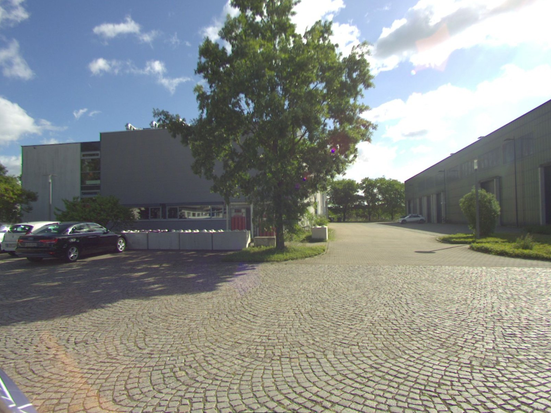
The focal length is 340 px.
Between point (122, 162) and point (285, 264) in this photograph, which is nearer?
point (285, 264)

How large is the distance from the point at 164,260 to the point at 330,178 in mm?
6699

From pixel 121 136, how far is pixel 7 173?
56011mm

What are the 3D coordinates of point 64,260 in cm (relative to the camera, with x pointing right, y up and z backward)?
(-758, -187, -1221)

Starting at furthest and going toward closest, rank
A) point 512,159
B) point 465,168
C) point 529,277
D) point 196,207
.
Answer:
point 465,168 > point 512,159 > point 196,207 > point 529,277

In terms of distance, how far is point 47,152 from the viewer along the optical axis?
99.2 feet

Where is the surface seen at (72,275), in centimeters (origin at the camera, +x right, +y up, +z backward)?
(-581, -193, -972)

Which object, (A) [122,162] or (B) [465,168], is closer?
(A) [122,162]

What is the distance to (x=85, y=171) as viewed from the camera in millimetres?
30341

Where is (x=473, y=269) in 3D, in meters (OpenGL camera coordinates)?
(5.47, -1.68, -9.60)

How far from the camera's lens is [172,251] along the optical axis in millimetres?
15946

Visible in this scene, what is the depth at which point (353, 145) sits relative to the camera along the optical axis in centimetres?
1120

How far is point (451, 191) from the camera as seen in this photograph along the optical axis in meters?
52.3

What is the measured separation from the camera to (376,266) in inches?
408

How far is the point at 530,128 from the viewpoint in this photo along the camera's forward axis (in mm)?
30813

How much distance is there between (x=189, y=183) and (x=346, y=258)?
1852 centimetres

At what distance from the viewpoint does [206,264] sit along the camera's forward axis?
11.5 meters

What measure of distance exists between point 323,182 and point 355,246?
16.3 feet

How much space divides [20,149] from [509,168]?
46548 millimetres

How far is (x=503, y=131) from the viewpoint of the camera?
1410 inches

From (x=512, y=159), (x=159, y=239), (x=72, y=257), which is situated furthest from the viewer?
(x=512, y=159)

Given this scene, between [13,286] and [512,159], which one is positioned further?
[512,159]

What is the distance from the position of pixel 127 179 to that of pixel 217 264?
67.1 ft
